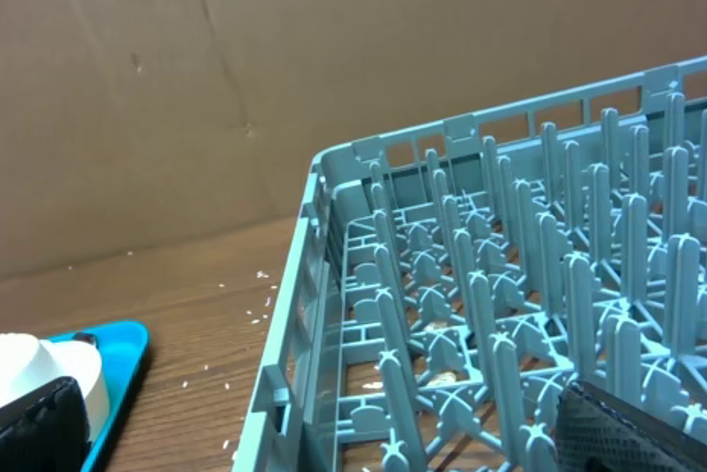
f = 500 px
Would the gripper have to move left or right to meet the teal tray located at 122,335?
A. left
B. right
A
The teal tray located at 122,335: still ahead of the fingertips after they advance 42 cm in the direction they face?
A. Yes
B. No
B
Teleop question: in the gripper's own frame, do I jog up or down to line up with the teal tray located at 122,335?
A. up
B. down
B
